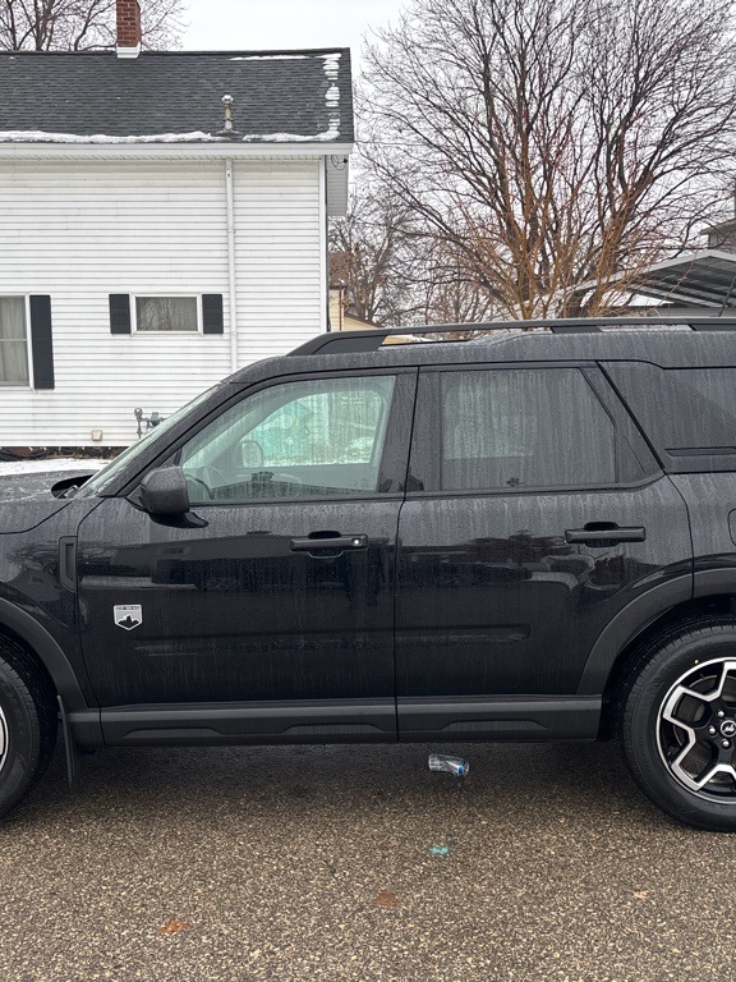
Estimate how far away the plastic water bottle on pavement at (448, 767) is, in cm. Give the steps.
Opposite edges: (428, 761), (468, 769)
Actual span ~ 16.2 cm
Span in pixels = sqrt((468 - 428)**2 + (769 - 761)**2) = 41 px
Focal length ~ 940 px
Depth = focal length * actual span / span in pixels = 940 * 16.2 / 41 = 371.4 cm
